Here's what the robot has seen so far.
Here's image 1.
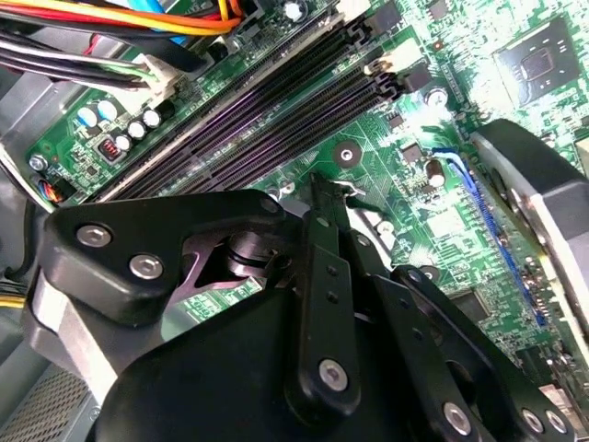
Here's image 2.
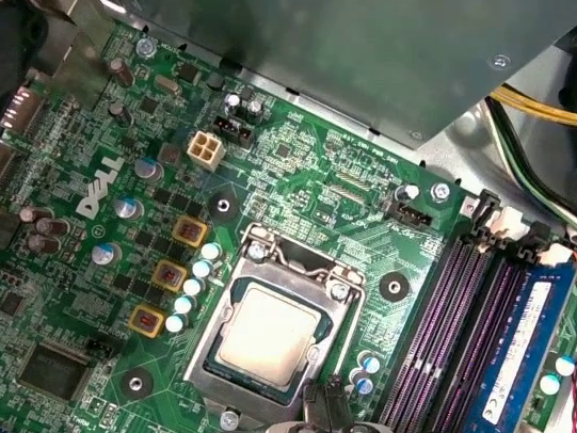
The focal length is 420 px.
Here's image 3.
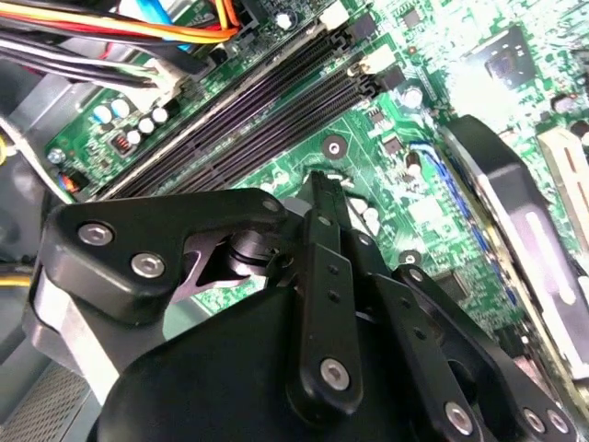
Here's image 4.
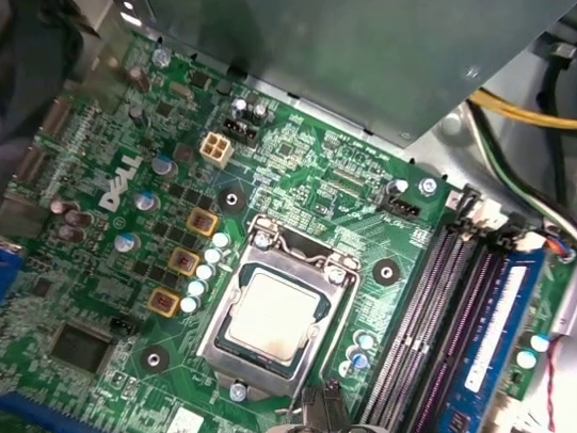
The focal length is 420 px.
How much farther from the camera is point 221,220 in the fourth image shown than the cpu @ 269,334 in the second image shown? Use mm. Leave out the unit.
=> 28
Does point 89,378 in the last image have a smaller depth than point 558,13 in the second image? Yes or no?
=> No
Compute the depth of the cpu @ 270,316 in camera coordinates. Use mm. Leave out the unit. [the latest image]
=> 175
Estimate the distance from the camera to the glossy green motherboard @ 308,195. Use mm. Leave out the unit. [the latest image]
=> 189
